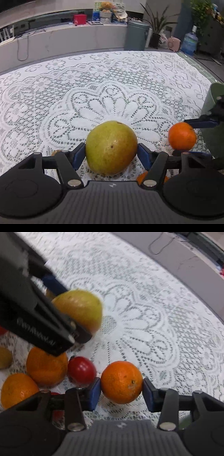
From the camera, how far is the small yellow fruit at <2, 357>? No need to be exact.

146 millimeters.

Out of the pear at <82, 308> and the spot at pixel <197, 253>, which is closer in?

The pear at <82, 308>.

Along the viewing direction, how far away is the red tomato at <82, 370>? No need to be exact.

167 millimeters.

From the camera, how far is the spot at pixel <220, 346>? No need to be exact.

314 millimeters.

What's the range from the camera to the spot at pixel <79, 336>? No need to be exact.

172 millimeters.

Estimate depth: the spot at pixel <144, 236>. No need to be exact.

1251 millimeters.

